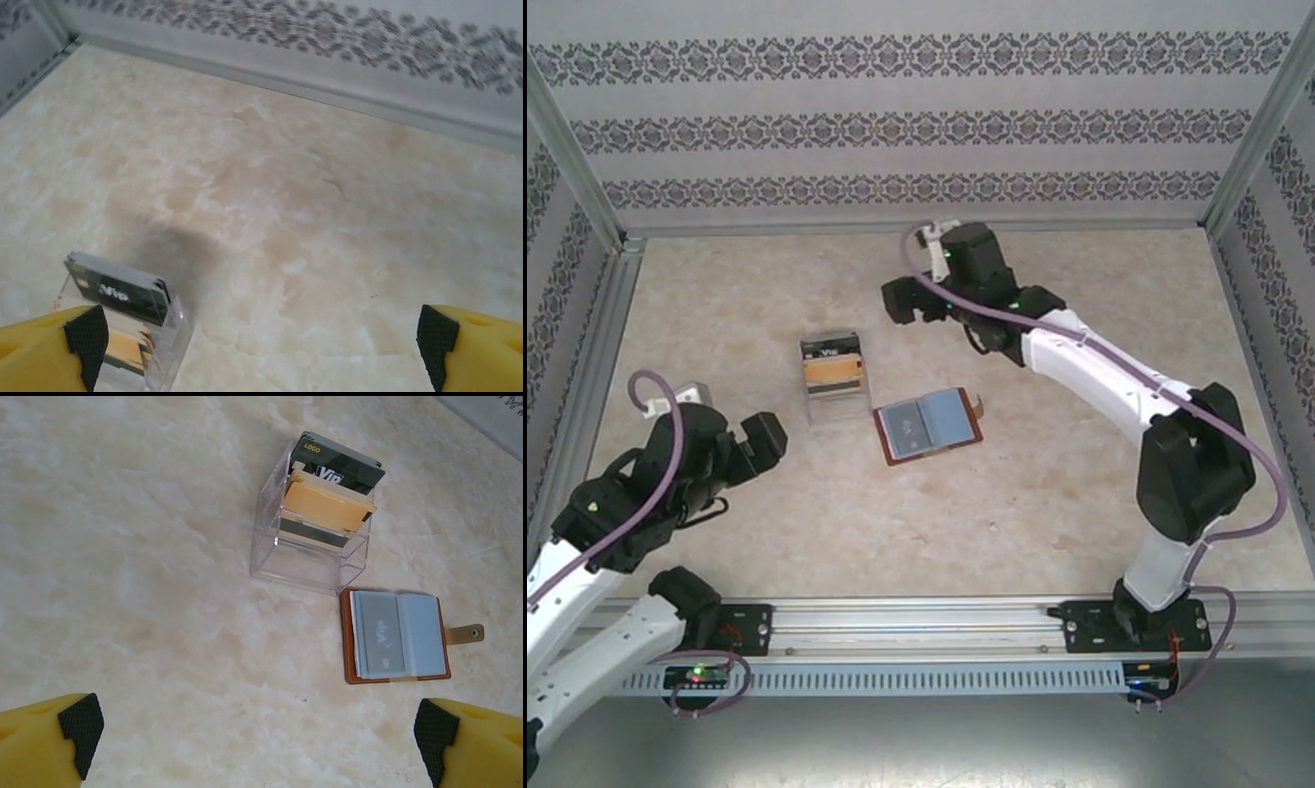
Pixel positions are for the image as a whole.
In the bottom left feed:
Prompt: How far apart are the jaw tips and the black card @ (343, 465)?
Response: The fingertips are 0.273 m from the black card @ (343, 465).

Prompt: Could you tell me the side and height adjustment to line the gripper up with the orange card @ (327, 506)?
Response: 0.064 m to the right and 0.014 m up to line up with the orange card @ (327, 506).

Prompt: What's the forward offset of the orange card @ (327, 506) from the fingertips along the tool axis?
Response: About 0.239 m along the axis.

